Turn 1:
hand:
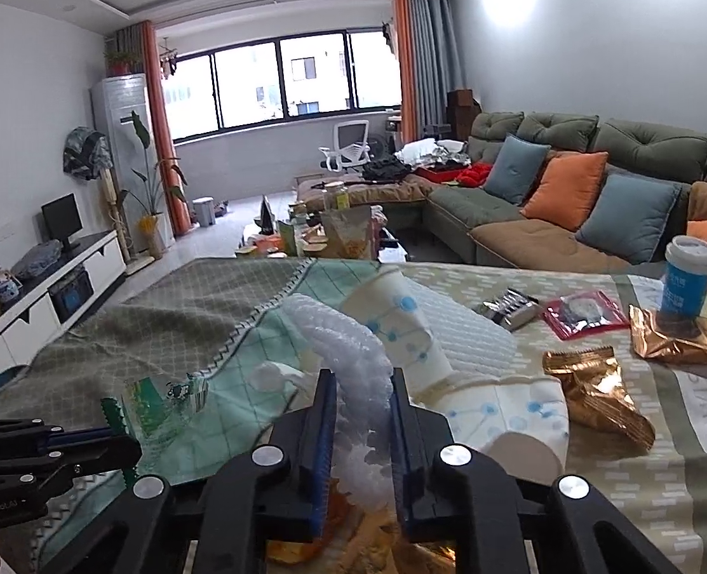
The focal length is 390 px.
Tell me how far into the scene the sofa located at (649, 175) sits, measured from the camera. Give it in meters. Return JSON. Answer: {"result_m": 1.14}
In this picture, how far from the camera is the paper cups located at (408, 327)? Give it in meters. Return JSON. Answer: {"result_m": 0.22}
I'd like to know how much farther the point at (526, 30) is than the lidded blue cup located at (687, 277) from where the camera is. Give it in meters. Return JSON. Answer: {"result_m": 1.78}
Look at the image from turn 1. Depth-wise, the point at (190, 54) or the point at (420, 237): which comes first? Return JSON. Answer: {"result": "point at (420, 237)"}
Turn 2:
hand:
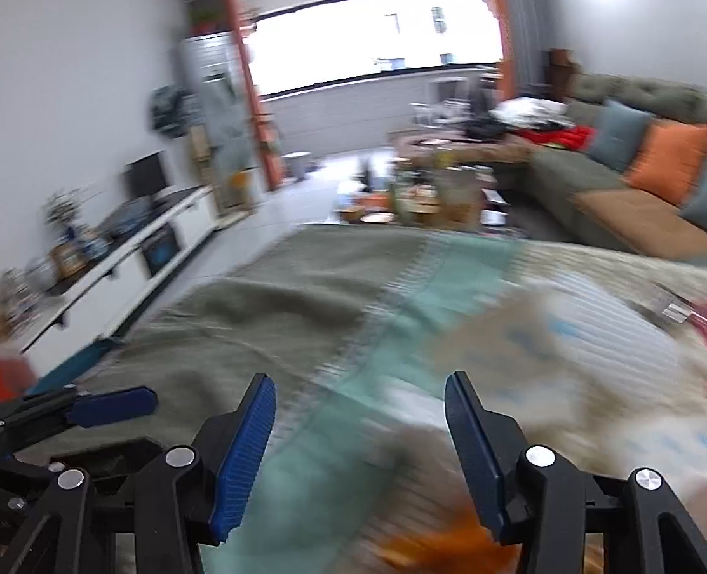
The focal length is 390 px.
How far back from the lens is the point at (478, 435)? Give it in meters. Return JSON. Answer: {"result_m": 0.08}
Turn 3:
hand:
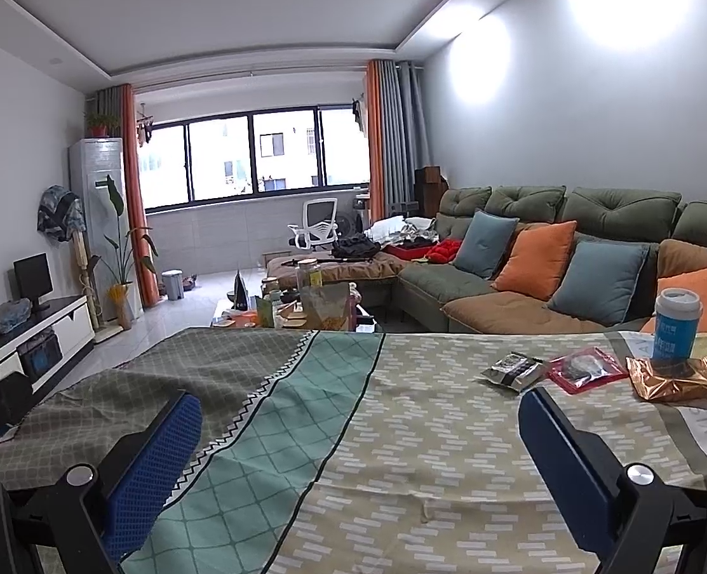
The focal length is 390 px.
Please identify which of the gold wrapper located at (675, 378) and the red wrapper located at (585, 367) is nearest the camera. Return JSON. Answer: {"result": "gold wrapper"}
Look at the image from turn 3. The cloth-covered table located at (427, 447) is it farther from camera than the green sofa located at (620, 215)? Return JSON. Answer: {"result": false}
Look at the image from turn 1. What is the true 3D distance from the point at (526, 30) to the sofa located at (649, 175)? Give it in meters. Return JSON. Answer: {"result_m": 1.58}
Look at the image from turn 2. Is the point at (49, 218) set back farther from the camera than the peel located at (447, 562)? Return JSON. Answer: {"result": true}
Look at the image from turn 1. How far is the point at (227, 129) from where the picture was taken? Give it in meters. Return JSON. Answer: {"result_m": 4.25}
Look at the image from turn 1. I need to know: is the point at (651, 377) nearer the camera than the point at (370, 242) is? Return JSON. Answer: {"result": true}
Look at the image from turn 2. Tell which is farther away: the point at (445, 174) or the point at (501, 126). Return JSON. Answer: {"result": "point at (501, 126)"}
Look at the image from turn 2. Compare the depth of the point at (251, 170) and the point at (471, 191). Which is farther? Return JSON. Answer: {"result": "point at (251, 170)"}
